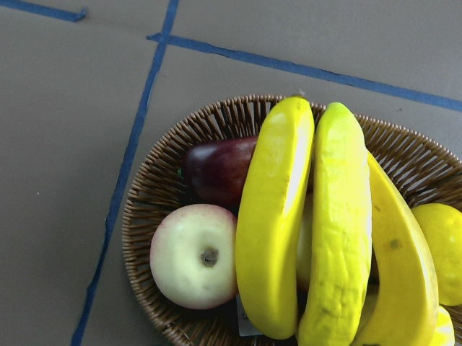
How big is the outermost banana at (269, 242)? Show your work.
True size ≈ 16.5 cm
Edge pixels: (262, 332), (281, 100)
Size in pixels = √((281 - 262)² + (332 - 100)²) = 233 px
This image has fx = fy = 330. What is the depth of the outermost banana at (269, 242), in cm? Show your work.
Distance from the camera = focal length × true size / size in pixels = 330 × 16.5 / 233 = 23.4 cm
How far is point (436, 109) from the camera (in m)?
0.323
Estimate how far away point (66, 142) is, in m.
0.332
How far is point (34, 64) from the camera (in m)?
0.339
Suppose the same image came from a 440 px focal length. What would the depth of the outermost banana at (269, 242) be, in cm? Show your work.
Distance from the camera = focal length × true size / size in pixels = 440 × 16.5 / 233 = 31.2 cm
